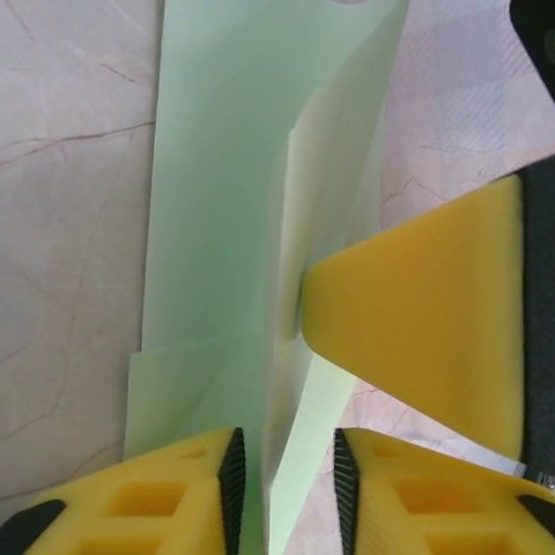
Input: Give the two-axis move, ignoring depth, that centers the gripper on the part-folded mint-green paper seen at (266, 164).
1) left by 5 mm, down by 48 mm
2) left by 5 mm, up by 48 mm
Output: 2
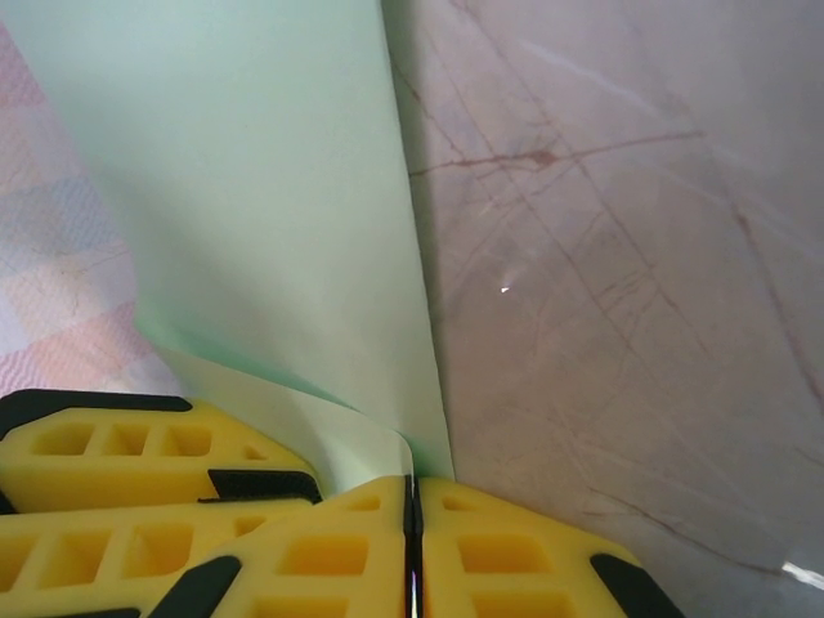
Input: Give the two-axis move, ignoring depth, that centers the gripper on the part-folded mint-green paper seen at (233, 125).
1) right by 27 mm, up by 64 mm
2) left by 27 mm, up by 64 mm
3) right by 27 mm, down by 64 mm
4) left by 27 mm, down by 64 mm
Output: 2
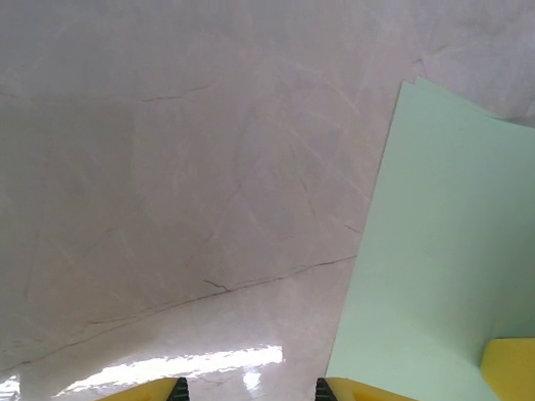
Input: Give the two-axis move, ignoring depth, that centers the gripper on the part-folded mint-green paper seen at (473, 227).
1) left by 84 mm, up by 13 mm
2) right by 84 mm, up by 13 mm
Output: 2
